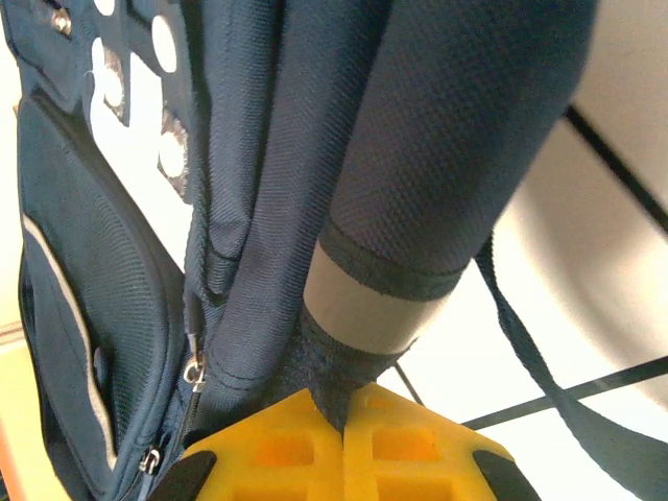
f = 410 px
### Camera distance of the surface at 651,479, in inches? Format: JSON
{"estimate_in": 3.9}

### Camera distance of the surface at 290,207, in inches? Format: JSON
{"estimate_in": 3.7}

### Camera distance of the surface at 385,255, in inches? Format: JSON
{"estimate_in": 2.4}

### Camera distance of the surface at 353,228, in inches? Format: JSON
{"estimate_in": 2.4}

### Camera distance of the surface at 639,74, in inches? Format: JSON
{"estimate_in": 3.5}

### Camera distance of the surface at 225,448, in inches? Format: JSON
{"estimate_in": 2.5}

